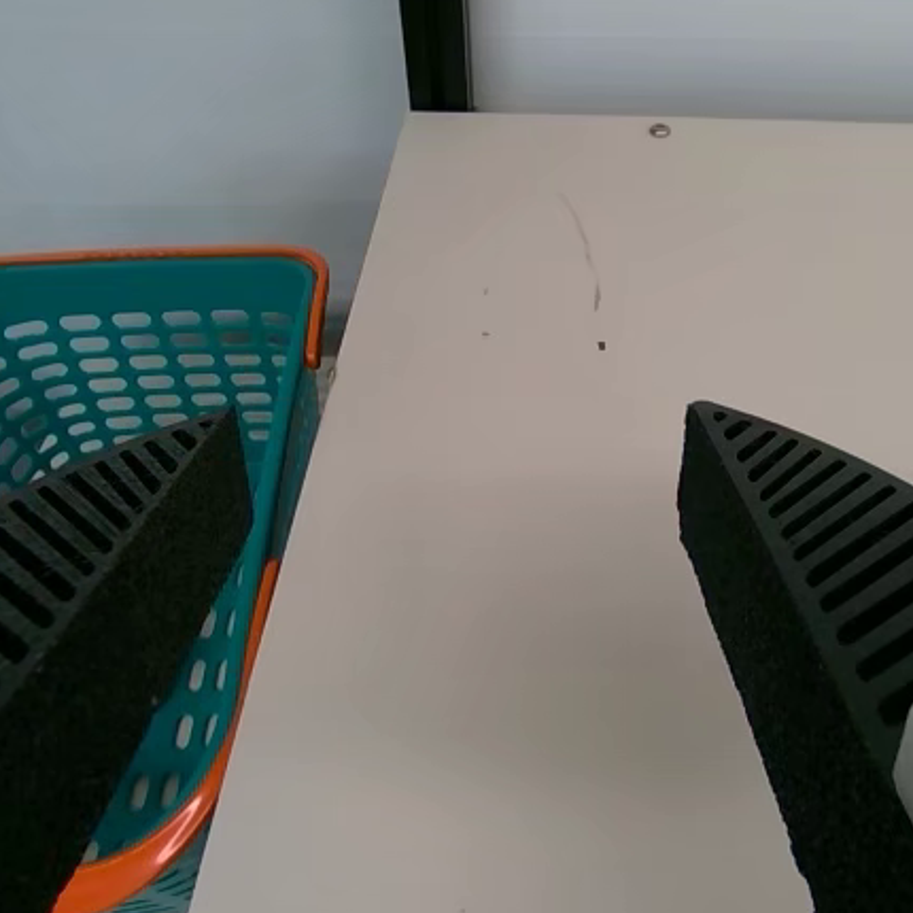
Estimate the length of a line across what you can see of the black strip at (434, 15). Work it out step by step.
Actual span ≈ 4.0 cm
Opposite edges: (401, 18), (465, 14)
Span in the image = √((465 - 401)² + (18 - 14)²) = 64 px
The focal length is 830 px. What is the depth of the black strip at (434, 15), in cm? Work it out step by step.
Distance from the camera = focal length · actual span / span in the image = 830 · 4.0 / 64 = 51.9 cm
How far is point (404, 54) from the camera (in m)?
0.539
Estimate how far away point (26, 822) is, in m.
0.080
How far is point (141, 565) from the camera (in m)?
0.102
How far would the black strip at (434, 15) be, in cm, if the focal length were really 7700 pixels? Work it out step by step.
Distance from the camera = focal length · actual span / span in the image = 7700 · 4.0 / 64 = 481.2 cm
